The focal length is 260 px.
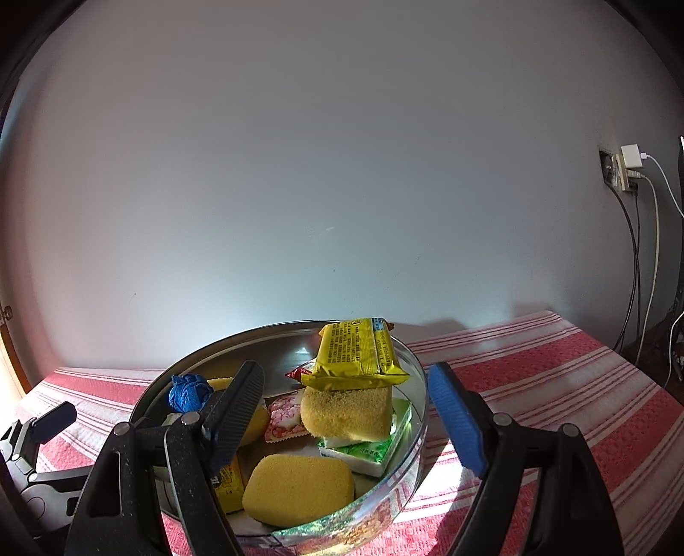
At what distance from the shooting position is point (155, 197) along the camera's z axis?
290mm

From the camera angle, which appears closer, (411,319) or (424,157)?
(424,157)

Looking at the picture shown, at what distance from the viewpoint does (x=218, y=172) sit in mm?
288

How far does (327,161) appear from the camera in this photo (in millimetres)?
290

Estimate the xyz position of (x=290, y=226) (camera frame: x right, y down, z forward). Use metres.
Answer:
(-0.064, -0.086, 0.321)

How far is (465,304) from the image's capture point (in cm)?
36.0

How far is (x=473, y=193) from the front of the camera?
30.0 centimetres

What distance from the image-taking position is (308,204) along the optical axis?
1.021 ft

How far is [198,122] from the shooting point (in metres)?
0.257

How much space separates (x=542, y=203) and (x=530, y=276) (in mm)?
119

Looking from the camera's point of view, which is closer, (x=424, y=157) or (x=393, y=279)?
(x=424, y=157)

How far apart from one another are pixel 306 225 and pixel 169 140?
0.245 metres

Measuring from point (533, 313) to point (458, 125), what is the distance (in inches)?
12.86

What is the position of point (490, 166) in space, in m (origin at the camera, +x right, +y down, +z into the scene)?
(0.203, -0.174, 0.283)

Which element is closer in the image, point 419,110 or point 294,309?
point 419,110

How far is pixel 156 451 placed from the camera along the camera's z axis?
0.199 feet

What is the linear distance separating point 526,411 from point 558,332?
20.7 cm
